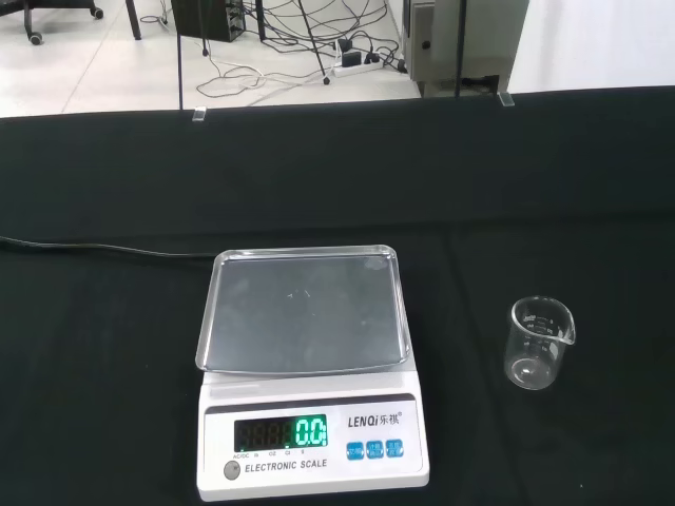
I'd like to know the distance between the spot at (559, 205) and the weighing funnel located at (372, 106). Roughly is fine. Not in view
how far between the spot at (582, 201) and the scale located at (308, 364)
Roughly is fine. 474mm
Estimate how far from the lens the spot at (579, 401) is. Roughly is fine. 605mm
